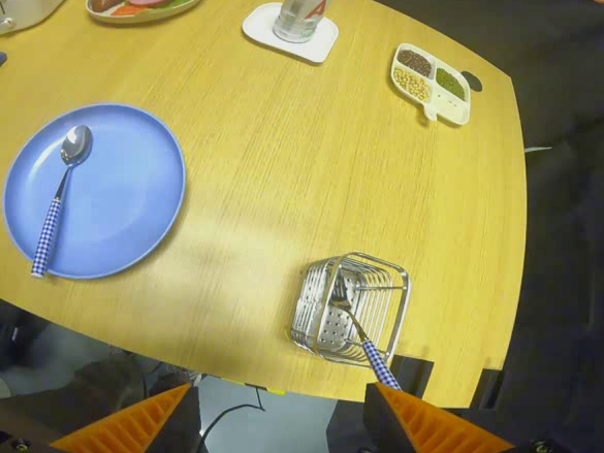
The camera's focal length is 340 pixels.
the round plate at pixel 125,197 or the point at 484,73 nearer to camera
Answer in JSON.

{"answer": "round plate at pixel 125,197"}

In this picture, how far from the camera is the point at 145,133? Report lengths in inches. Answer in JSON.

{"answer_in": 13.1}

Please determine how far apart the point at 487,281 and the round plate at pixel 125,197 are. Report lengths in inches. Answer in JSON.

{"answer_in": 18.6}

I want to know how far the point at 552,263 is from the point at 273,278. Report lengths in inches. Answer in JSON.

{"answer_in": 25.7}

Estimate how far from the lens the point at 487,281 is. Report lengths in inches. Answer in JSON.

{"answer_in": 16.6}

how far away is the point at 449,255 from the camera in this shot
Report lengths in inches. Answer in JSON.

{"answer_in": 16.3}

